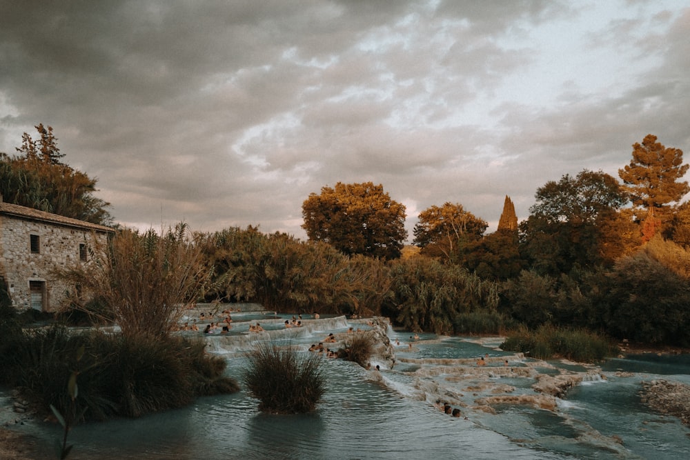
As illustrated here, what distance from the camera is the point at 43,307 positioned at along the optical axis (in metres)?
20.5

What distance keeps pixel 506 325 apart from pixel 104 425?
63.8 ft

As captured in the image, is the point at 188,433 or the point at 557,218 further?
the point at 557,218

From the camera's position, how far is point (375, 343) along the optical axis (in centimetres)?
1257

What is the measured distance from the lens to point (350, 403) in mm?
6656

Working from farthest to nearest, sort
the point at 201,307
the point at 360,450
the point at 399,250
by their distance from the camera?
the point at 399,250, the point at 201,307, the point at 360,450

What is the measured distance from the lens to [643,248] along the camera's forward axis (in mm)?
21938

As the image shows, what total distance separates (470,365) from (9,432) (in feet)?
34.5

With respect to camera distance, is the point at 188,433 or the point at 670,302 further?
the point at 670,302

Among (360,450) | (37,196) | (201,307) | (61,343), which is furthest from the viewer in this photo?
(37,196)

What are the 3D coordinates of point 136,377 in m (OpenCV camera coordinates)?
(-2.58, 1.83, 6.20)

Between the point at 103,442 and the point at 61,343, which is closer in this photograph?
the point at 103,442

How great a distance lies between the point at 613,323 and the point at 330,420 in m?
17.9

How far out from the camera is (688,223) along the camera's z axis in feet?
87.6

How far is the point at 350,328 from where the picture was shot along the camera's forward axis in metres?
13.5

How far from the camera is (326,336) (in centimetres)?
1368

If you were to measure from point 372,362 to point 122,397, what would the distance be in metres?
6.10

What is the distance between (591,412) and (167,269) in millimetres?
7929

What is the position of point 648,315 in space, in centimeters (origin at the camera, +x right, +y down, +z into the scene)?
(1149, 324, 1900)

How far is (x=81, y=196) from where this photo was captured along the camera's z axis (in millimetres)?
31766

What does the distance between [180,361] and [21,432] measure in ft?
6.31

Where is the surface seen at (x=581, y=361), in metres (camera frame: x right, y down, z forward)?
(7.22, 4.03, 15.33)

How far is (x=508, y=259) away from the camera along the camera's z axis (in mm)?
29469
